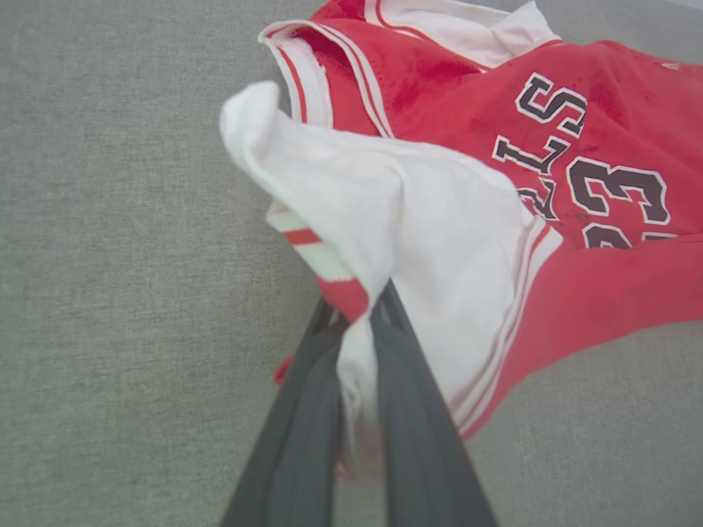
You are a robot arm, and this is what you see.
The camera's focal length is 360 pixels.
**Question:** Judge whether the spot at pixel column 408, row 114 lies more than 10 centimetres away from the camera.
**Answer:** yes

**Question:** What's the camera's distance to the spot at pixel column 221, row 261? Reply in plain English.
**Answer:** In camera coordinates, the spot at pixel column 221, row 261 has a depth of 18.6 centimetres.

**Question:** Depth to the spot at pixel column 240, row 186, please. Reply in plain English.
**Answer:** The spot at pixel column 240, row 186 lies at roughly 19.8 centimetres from the camera.

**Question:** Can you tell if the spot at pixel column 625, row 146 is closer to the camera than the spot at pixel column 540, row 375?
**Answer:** no

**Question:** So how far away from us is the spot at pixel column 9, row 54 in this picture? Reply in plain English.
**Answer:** From where the picture was taken, the spot at pixel column 9, row 54 is about 20.2 centimetres away.

